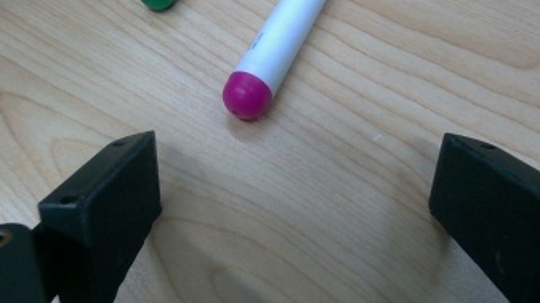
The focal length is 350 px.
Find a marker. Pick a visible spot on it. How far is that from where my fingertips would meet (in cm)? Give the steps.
Where the fingertips would meet: at (288, 157), depth ≈ 11.2 cm
Marker: at (257, 77), depth ≈ 10.8 cm
Forward = object depth - fingertip depth = 10.8 - 11.2 = -0.4 cm
Right of the fingertips ≈ -1.0 cm
Down from the fingertips ≈ -2.5 cm
Straight-line distance = √(forward² + right² + down²) = √((-0.4)² + (-1.0)² + (-2.5)²) = 2.7 cm
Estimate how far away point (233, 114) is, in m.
0.117
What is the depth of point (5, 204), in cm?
10.4
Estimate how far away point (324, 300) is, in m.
0.091
